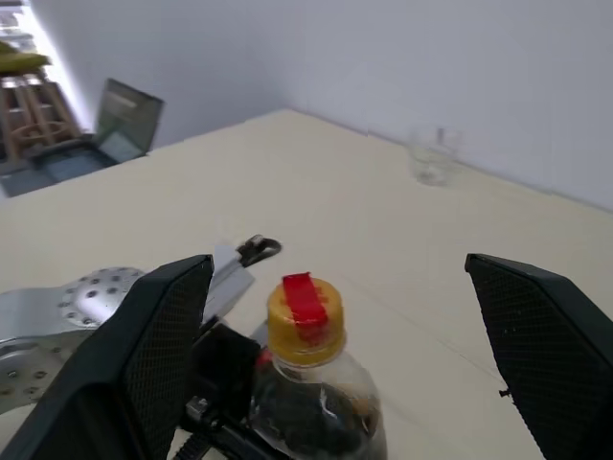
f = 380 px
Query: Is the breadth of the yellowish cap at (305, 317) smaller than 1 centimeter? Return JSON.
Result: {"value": false}
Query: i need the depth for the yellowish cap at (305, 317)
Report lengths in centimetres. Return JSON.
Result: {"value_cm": 12.2}
